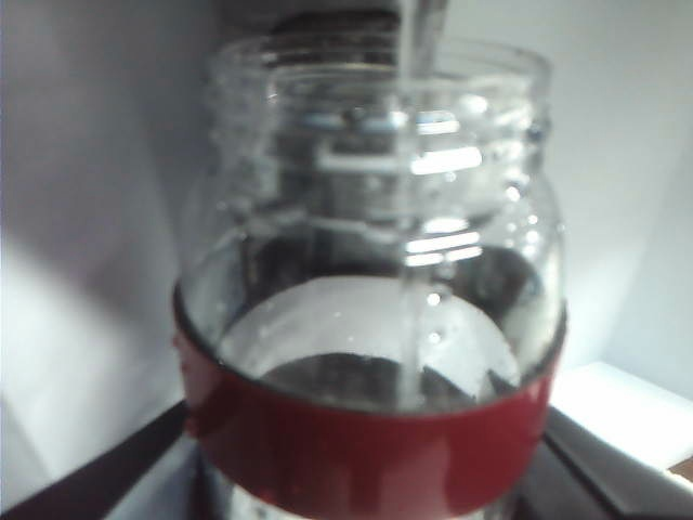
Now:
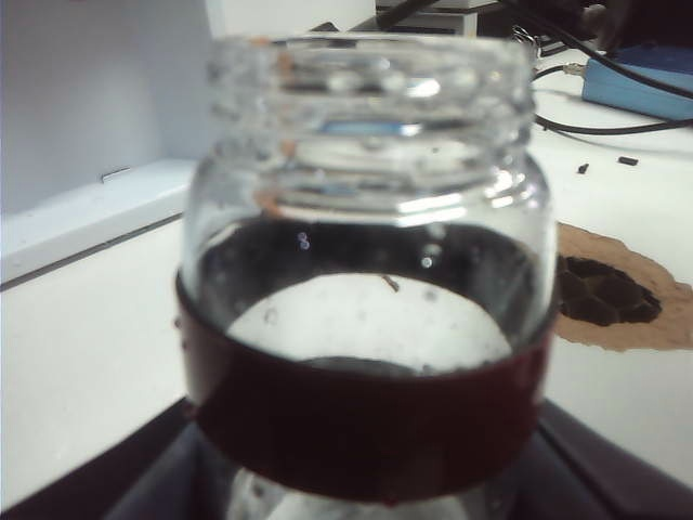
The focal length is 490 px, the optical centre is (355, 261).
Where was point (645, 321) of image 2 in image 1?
out of view
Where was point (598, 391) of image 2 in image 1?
out of view
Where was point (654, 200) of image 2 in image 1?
out of view
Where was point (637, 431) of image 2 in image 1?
out of view
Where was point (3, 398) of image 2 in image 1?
out of view
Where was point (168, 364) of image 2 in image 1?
out of view
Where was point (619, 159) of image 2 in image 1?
out of view
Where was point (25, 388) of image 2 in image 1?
out of view
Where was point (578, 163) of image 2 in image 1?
out of view
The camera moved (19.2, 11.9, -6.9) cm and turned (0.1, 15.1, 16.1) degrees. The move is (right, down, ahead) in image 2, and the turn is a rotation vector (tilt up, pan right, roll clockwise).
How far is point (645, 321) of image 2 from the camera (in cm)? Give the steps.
In image 1: out of view, so can't triangulate
Depth by eye: about 21.2 cm
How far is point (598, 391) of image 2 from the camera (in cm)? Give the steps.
In image 1: out of view, so can't triangulate
Depth by eye: about 18.4 cm
